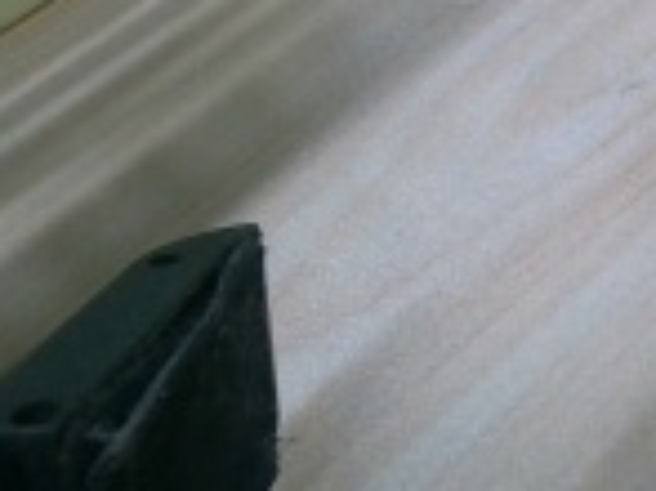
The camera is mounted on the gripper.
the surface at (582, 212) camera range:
12.7 centimetres.
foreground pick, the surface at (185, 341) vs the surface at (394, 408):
The surface at (185, 341).
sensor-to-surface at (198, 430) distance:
8.1 centimetres.
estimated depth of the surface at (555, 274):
12.3 centimetres.
